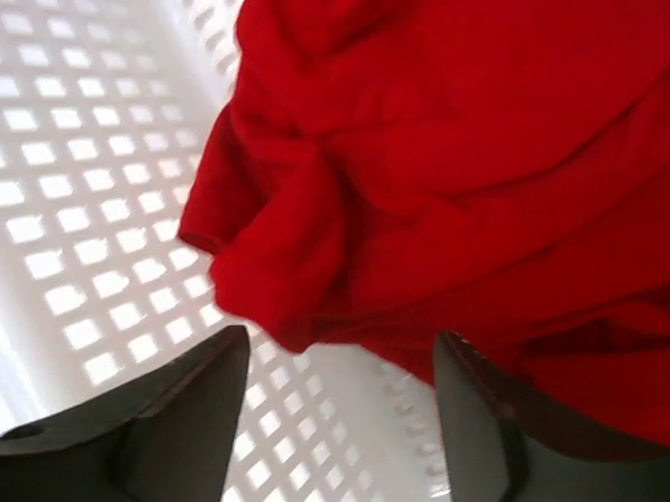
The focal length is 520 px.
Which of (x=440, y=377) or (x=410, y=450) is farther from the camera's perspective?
(x=410, y=450)

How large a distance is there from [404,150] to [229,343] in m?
0.086

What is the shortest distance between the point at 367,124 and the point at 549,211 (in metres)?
0.068

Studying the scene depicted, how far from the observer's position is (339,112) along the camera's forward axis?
18.2 cm

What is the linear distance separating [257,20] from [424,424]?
16.1cm

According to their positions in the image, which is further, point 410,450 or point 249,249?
point 410,450

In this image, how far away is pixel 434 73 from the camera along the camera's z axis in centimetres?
17.4

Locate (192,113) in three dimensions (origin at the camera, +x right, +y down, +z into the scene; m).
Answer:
(-0.055, -0.053, 0.209)

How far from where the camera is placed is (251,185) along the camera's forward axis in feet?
0.614

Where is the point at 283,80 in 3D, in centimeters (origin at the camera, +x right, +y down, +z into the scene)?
(-1.7, -5.9, 18.4)

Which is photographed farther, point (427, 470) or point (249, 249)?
point (427, 470)

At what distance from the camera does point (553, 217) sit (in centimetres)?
14.9

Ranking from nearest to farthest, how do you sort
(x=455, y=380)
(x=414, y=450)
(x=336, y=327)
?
1. (x=455, y=380)
2. (x=336, y=327)
3. (x=414, y=450)

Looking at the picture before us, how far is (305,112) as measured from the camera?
7.21 inches

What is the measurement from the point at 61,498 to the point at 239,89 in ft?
0.521

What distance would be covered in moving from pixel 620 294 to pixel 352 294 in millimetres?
80

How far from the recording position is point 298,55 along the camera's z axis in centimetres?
18.4

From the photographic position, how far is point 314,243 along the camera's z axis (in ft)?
0.544

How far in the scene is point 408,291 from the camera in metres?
0.163

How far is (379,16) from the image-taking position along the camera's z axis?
0.585ft

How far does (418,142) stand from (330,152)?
0.101 feet

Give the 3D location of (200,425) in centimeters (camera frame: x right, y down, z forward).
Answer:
(-2.8, 3.7, 10.8)

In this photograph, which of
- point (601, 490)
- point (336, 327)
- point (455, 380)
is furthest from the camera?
point (336, 327)
